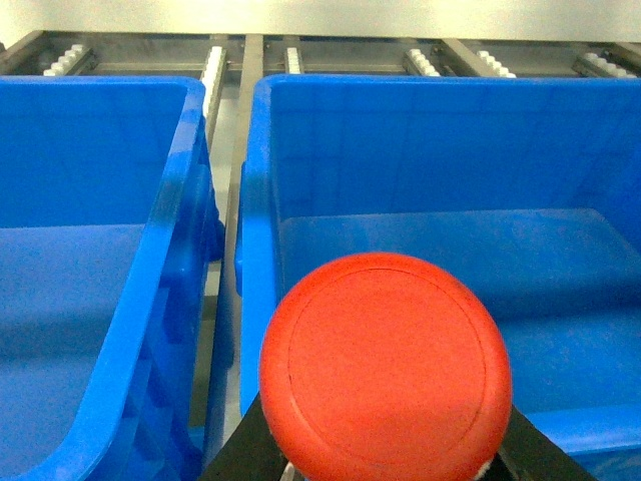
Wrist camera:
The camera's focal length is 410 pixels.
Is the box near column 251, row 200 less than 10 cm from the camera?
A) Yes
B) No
B)
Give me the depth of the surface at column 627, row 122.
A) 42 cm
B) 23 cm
A)
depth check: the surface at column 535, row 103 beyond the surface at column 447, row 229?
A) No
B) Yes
A)
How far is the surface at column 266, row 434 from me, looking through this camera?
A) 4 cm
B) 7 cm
B)
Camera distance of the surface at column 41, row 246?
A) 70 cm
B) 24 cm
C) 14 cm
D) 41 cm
D)
